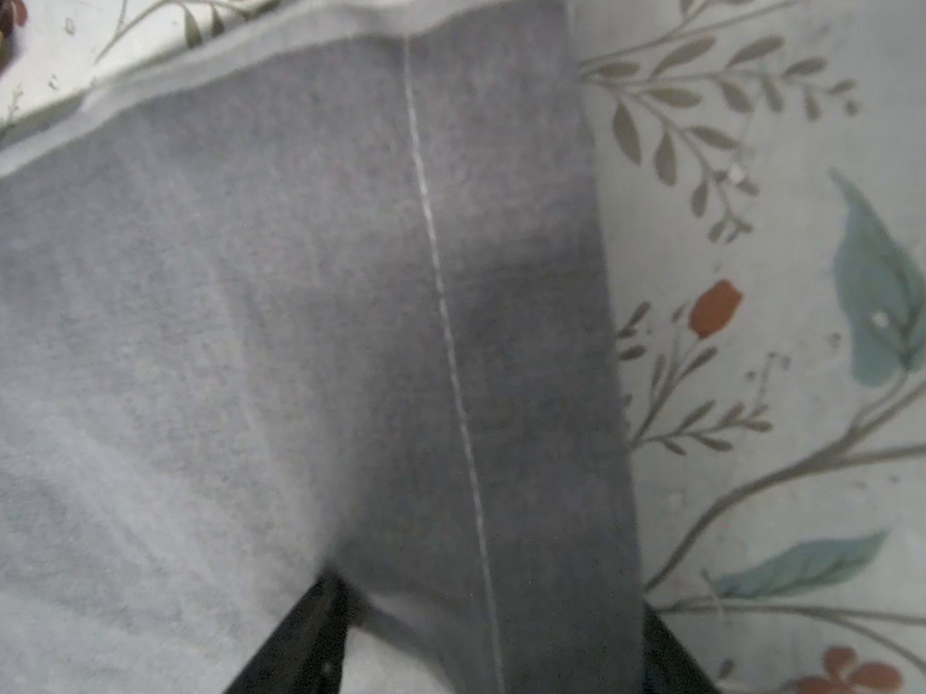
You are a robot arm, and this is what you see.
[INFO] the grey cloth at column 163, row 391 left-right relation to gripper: left
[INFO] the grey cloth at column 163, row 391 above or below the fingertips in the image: above
